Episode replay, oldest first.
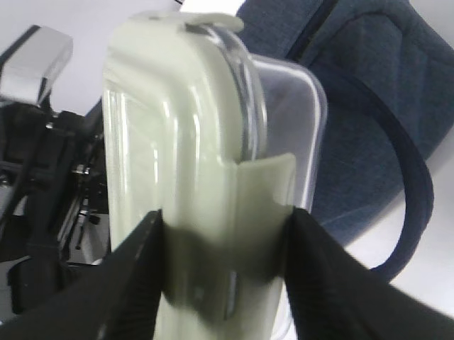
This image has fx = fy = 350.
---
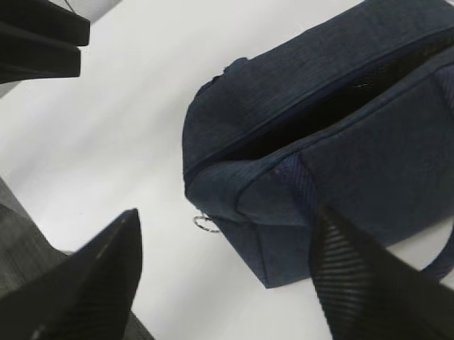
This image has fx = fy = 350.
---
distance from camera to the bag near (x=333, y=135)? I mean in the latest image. about 198 millimeters
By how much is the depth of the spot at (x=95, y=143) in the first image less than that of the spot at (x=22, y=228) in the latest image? 1321 millimeters
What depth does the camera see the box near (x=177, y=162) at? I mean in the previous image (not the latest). about 100 millimeters
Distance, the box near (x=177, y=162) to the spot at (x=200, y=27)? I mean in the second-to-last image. about 39 millimeters
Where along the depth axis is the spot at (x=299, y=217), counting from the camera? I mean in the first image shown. about 106 millimeters
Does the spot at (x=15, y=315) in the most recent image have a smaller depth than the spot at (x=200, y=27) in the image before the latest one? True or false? true
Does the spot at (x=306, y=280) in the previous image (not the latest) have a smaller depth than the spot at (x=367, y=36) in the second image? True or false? true
